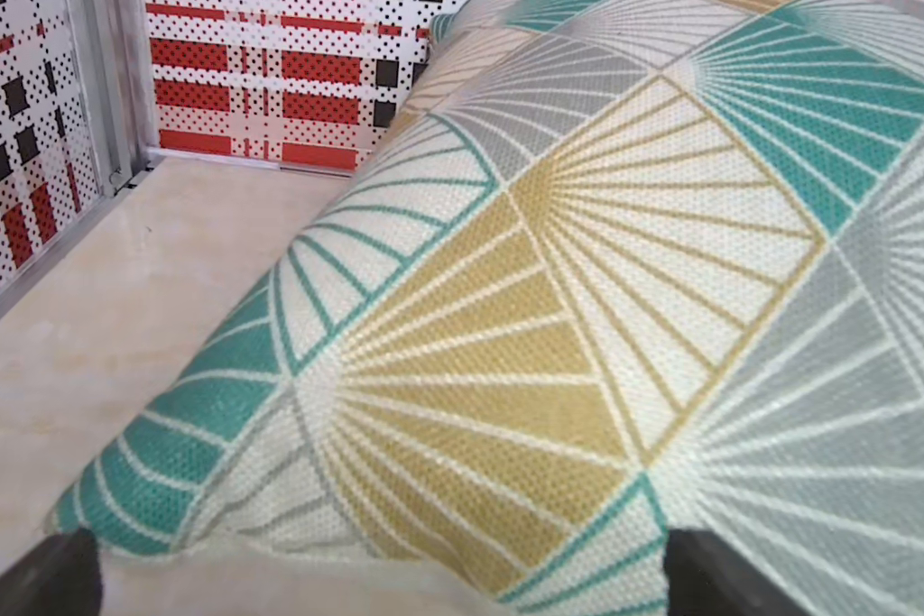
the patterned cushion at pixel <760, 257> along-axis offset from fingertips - 68 millimetres
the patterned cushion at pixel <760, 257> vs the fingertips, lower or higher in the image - higher
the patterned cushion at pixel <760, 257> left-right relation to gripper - right
